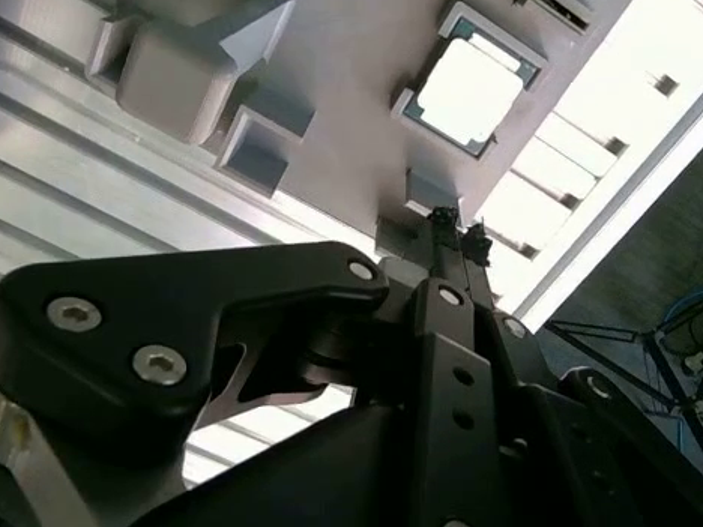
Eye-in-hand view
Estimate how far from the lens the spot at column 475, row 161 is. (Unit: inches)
12.6 inches
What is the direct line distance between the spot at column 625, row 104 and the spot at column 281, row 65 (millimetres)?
186 millimetres
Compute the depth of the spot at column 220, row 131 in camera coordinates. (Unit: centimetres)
34.1 centimetres
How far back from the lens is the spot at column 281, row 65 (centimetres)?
31.9 centimetres
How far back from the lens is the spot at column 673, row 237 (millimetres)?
1272 millimetres
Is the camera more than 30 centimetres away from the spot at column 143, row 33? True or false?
False
